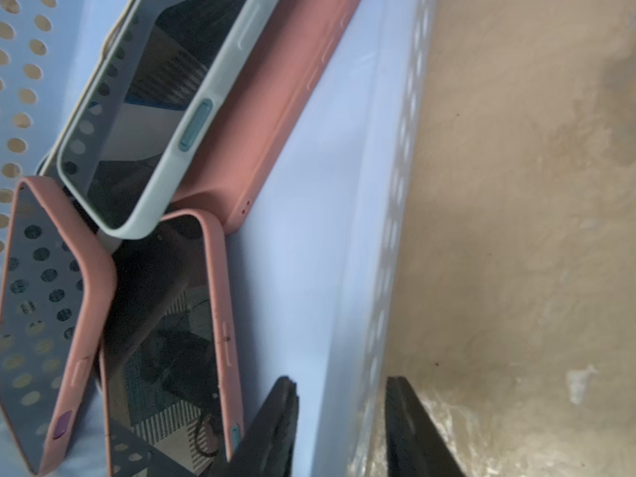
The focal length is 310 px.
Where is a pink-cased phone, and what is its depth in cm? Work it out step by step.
Location: (59, 277)
Edges: (33, 474), (69, 200)
Apparent span = sqrt((69 - 33)^2 + (474 - 200)^2) = 276 px
Real span ≈ 13.2 cm
Depth = focal length * real span / apparent span = 310 * 13.2 / 276 = 14.8 cm
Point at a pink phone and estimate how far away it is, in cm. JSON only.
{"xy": [168, 358], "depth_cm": 14.5}
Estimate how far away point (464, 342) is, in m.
0.12
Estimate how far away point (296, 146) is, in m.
0.15
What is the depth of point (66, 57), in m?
0.21
